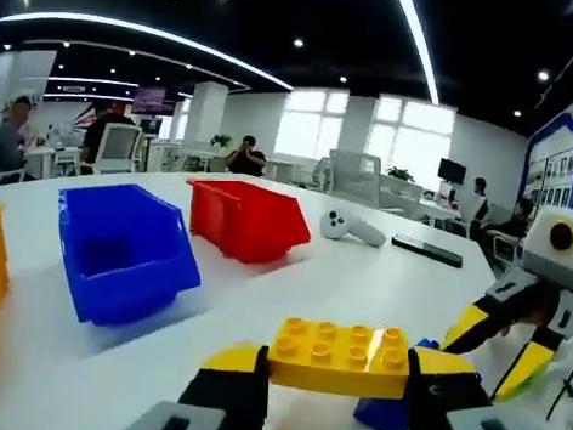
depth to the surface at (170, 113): 2.8m
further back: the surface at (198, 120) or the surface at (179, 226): The surface at (198, 120)
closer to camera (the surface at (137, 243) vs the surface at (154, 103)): The surface at (137, 243)
